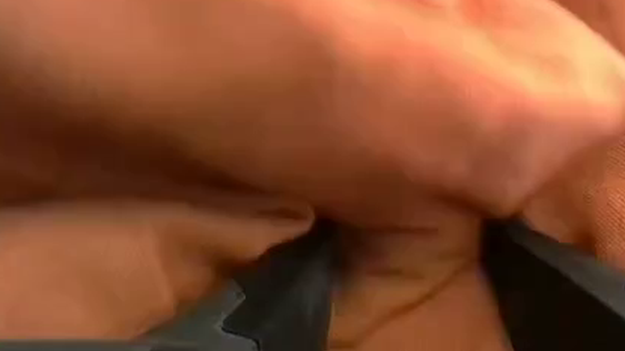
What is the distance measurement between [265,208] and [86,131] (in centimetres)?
3.2

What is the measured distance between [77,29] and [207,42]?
1.8 cm

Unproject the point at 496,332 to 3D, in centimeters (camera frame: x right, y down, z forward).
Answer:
(3.6, 3.1, 9.4)

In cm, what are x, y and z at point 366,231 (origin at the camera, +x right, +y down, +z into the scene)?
(1.1, 1.1, 9.8)

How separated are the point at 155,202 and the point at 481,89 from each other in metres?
0.06

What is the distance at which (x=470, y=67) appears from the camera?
77mm

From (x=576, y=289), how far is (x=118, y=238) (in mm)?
74

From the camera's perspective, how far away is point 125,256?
0.09 metres

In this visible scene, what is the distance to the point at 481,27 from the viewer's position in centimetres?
8.5

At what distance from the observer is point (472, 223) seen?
3.78 inches

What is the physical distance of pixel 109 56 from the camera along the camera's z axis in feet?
0.25

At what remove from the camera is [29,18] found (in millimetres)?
74

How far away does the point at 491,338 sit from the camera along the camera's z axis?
0.306 ft

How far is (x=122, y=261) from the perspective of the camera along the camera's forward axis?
0.09 m

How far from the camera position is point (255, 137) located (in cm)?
8.1

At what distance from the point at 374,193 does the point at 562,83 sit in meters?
0.04

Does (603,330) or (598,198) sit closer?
(603,330)

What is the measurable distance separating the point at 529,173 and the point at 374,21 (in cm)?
3.9

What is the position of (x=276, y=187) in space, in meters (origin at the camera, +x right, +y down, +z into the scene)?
(-0.006, 0.002, 0.089)
